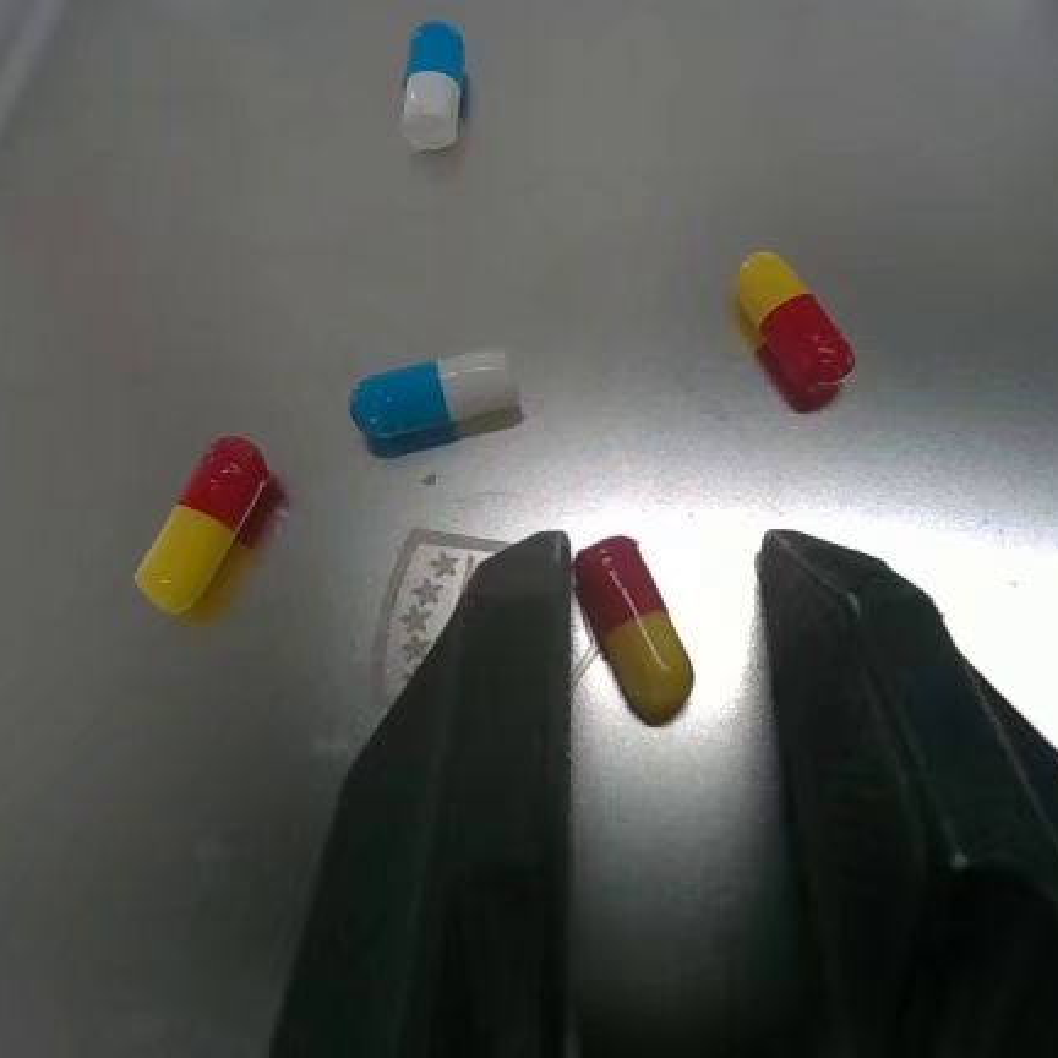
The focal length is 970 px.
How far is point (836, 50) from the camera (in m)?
0.14
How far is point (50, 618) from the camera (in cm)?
11.0
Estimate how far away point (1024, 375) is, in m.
0.11
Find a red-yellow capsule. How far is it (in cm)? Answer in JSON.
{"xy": [633, 625], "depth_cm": 9.8}
